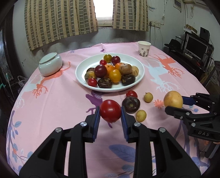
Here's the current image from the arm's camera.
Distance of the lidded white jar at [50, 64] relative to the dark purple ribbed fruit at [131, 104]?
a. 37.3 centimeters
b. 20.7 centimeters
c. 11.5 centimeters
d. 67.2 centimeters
a.
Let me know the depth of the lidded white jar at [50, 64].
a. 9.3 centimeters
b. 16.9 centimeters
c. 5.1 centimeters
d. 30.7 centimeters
d.
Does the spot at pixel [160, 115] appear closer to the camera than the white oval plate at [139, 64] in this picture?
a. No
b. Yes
b.
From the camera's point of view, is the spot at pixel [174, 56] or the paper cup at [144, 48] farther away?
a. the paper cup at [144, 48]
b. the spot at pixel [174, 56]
b.
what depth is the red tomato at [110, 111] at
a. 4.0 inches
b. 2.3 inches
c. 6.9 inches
a.
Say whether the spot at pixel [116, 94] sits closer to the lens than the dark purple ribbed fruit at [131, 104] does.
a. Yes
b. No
b.
